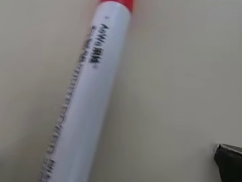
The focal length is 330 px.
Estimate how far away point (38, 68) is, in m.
0.114
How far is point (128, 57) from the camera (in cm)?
11.6
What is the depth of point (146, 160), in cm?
10.2
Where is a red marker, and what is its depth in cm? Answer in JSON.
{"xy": [83, 118], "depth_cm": 9.7}
